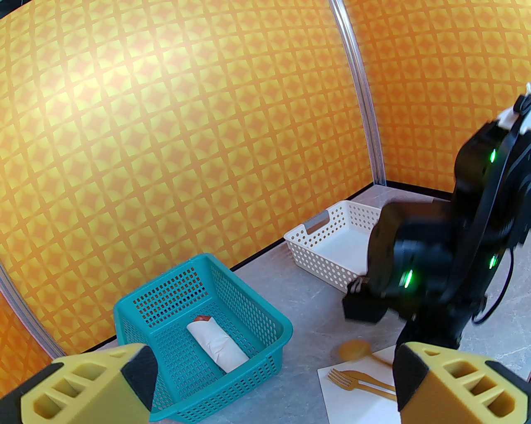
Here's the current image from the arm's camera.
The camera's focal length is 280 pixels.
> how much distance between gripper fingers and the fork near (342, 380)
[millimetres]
350 mm
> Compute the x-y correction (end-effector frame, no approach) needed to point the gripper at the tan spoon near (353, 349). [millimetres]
right 154 mm, then down 290 mm
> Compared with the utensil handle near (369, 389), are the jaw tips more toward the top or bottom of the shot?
top
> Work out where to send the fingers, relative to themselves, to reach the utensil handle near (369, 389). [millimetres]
right 158 mm, then down 282 mm, then forward 109 mm
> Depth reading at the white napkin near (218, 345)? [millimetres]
457 mm
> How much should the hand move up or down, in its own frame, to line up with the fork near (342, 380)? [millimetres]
down 296 mm
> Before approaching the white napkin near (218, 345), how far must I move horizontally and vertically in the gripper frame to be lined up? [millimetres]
left 71 mm, then down 325 mm
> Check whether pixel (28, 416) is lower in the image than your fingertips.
yes
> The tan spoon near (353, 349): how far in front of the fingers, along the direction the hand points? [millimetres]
196 mm
